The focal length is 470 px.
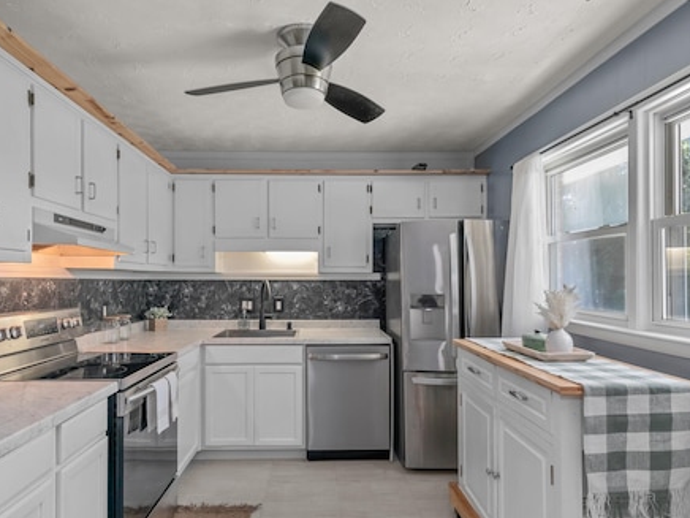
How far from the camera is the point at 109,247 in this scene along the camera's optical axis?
2.35 meters

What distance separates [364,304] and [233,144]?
1815mm

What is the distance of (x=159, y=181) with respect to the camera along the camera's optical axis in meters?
3.58

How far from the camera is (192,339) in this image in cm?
340

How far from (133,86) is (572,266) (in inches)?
113

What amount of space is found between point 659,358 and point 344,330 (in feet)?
8.25

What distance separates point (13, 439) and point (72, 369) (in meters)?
1.04

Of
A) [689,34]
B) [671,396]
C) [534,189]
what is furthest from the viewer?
[534,189]

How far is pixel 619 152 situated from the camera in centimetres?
259

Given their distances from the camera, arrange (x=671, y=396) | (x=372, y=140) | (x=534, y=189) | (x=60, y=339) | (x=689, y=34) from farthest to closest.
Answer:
(x=372, y=140)
(x=534, y=189)
(x=60, y=339)
(x=689, y=34)
(x=671, y=396)

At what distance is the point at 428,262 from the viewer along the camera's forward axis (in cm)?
352

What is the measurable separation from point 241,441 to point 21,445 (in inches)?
93.4

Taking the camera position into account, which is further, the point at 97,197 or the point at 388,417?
the point at 388,417

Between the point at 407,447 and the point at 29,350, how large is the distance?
98.9 inches

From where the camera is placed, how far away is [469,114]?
11.4 ft

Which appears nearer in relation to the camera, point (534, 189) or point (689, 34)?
point (689, 34)

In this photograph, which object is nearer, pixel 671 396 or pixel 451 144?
pixel 671 396

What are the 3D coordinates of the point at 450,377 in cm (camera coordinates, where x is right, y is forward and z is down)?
(75, 347, 86)

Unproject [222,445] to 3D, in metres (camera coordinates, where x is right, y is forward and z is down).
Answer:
(-0.94, 3.48, 1.42)

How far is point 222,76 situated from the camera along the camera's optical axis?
2651 mm

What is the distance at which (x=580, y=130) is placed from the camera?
269 cm

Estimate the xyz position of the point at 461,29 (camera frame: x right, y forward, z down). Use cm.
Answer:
(53, 226, -105)

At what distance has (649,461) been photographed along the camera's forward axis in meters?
1.60
